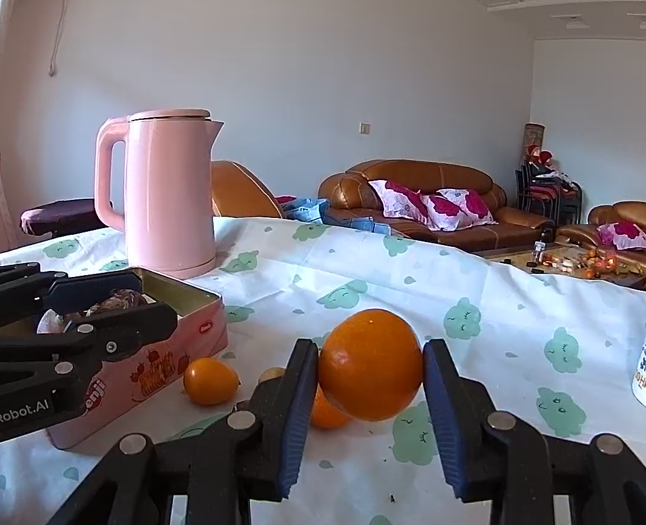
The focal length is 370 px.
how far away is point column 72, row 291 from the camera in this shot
159 millimeters

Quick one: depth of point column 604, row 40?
2765 millimeters

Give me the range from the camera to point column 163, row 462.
69 millimeters

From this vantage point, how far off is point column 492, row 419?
72 millimeters

